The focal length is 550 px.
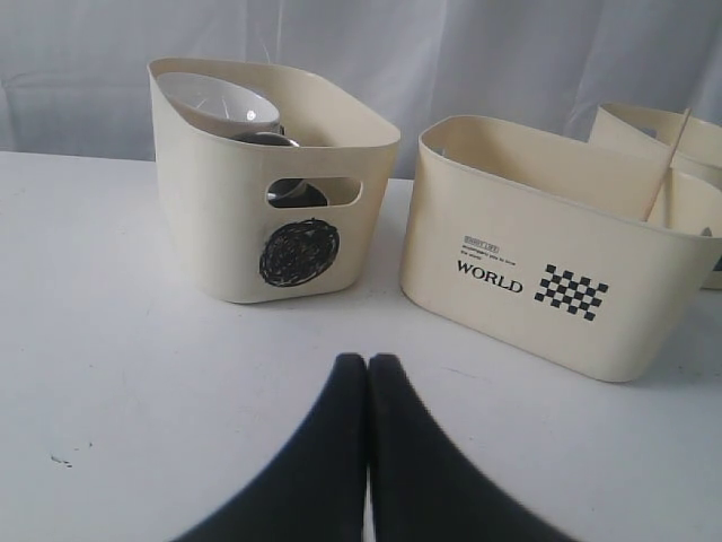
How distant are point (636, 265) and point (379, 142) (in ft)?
0.726

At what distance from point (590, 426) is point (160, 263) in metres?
0.371

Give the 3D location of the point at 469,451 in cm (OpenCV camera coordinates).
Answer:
(7.1, 13.0, 35.6)

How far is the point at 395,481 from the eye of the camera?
0.072m

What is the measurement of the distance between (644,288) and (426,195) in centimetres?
16.8

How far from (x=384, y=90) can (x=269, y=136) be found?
346 millimetres

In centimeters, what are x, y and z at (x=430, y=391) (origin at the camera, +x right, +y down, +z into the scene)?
(5.1, 10.4, 40.0)

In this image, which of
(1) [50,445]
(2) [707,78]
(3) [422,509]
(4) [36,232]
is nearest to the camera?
(3) [422,509]

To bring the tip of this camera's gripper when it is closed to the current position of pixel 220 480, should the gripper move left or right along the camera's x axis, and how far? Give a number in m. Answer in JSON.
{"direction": "left", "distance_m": 0.077}

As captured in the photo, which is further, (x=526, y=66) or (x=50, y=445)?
(x=526, y=66)

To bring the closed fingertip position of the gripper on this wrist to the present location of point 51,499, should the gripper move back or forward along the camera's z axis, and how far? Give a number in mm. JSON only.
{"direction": "forward", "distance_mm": 158}

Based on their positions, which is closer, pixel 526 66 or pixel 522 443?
pixel 522 443

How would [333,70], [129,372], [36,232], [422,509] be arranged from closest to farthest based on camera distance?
1. [422,509]
2. [129,372]
3. [36,232]
4. [333,70]

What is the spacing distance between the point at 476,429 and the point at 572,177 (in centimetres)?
28.9

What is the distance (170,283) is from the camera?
1.535 ft

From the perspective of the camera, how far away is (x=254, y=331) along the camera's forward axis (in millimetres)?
428

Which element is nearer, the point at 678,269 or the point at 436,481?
the point at 436,481

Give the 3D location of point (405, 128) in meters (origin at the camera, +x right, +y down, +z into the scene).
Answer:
(0.067, -0.170, 0.803)

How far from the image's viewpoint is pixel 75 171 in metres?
0.643

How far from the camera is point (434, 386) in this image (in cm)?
40.7

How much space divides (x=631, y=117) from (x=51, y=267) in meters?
0.729

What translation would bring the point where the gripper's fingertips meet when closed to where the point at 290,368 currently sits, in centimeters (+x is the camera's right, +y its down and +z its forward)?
(-5.1, 5.6, 27.7)

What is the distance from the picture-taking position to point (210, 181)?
0.392m

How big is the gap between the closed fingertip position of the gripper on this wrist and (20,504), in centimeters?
24.4

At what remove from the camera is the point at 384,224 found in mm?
661

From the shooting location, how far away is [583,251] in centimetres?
39.5

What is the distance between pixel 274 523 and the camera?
62mm
